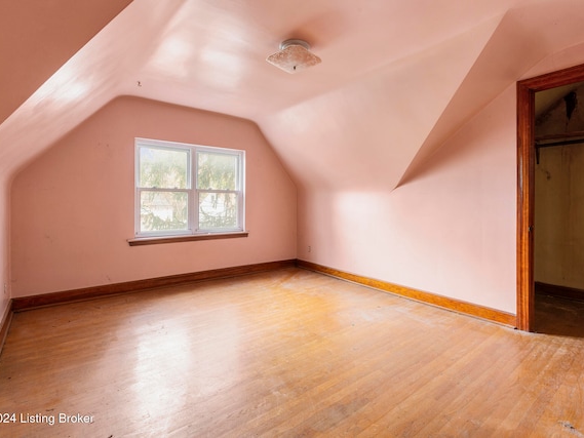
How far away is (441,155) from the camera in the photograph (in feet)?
10.5

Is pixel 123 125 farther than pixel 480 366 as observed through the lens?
Yes

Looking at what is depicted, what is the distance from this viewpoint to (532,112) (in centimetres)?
257

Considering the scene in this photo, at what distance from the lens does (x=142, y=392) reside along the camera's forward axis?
1901 millimetres

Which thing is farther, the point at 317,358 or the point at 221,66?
the point at 221,66

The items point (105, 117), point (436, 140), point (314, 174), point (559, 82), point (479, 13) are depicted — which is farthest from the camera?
point (314, 174)

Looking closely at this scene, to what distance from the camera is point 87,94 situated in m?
2.51

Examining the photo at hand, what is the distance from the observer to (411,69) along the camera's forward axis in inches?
104

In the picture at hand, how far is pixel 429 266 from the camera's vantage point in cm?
342

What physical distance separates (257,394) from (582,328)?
9.47ft

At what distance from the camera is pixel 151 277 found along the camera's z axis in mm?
4106

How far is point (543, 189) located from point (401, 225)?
5.99 ft

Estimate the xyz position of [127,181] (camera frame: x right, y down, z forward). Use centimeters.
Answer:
(-200, -46, 392)

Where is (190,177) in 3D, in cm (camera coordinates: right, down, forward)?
(-140, -57, 442)

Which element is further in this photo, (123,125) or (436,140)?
(123,125)

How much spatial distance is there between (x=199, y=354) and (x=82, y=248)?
7.35 feet

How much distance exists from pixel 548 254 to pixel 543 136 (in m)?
1.43

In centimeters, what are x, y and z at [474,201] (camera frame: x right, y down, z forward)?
(179, -17, 297)

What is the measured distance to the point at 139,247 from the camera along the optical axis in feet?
13.2

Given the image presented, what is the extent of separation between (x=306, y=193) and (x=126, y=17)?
388 cm

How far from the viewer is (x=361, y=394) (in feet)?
5.95

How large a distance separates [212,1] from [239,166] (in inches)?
120

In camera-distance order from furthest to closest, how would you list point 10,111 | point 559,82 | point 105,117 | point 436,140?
point 105,117 > point 436,140 > point 559,82 > point 10,111
